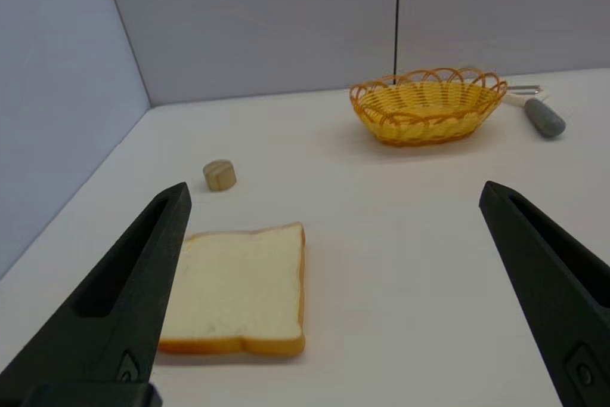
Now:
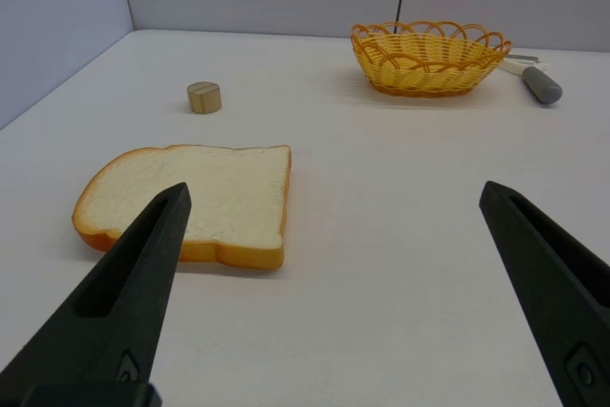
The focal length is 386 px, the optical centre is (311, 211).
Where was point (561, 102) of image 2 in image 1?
[566, 133]
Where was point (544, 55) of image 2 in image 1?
[546, 81]
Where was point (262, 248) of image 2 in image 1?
[283, 339]
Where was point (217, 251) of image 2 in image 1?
[242, 343]
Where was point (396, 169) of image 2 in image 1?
[406, 230]
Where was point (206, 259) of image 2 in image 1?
[233, 350]
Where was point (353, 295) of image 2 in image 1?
[373, 376]
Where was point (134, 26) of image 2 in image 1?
[151, 104]
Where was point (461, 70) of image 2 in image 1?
[459, 119]
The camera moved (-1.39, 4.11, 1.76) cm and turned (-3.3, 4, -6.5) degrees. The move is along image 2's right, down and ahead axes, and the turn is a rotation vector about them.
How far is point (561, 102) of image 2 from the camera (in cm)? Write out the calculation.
Same point in image 1: (566, 133)
Lens distortion: small
Without the rotation = (566, 133) rotated by (3.3, -4, 6.5) degrees = (540, 141)
Shift in y = 141 − 102 = 39 px
Pixels from centre = 141 − 211 = -70 px
Depth = (focal length × move down − pixels from centre × move ahead) / shift = (386 × 4.11 − (-70) × 1.76) / 39 = (1586.46 − (-123.2)) / 39 = 1709.66 / 39 = 43.8 cm
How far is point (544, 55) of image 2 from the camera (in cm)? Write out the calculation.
Same point in image 1: (546, 81)
Lens distortion: small
Without the rotation = (546, 81) rotated by (3.3, -4, 6.5) degrees = (528, 87)
Shift in y = 87 − 55 = 32 px
Pixels from centre = 87 − 211 = -124 px
Depth = (focal length × move down − pixels from centre × move ahead) / shift = (386 × 4.11 − (-124) × 1.76) / 32 = (1586.46 − (-218.24)) / 32 = 1804.7 / 32 = 56.4 cm
